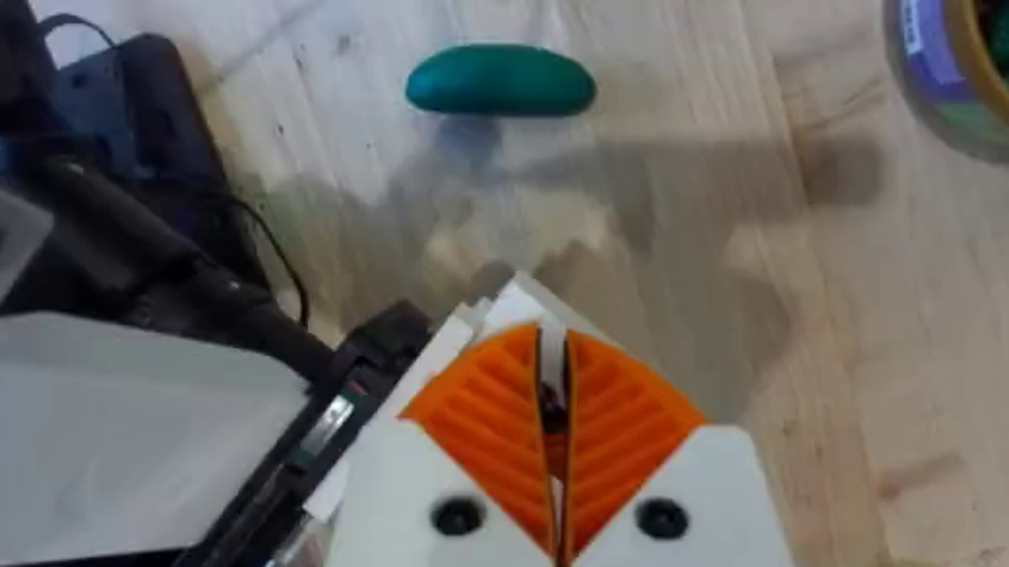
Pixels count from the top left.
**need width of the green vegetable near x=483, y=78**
To grasp the green vegetable near x=483, y=78, the gripper must open about 3.1 cm.

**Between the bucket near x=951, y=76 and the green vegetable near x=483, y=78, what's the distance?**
The actual distance between the bucket near x=951, y=76 and the green vegetable near x=483, y=78 is close to 19.7 cm.

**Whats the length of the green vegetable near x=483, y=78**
The object referred to as the green vegetable near x=483, y=78 is roughly 8.8 cm long.

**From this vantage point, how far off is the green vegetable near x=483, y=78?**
The scene depth at the green vegetable near x=483, y=78 is 33.3 cm.

